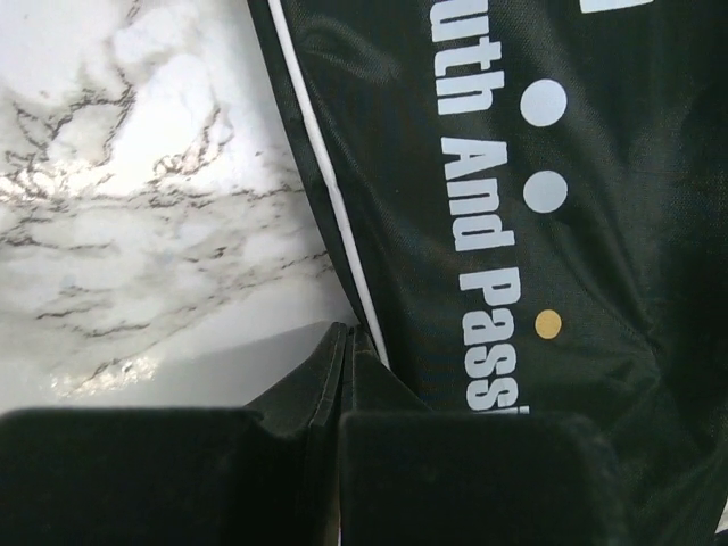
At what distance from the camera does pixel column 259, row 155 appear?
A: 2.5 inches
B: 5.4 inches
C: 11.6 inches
B

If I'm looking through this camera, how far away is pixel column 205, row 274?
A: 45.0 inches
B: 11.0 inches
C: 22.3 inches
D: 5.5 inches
D

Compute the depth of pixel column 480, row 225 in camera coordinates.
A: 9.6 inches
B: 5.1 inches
B

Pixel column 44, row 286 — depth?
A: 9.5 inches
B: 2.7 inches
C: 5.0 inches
C

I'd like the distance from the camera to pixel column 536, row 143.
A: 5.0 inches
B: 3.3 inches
A

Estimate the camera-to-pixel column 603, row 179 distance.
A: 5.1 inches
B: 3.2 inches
A

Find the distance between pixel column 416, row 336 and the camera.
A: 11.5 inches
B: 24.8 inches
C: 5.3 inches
C

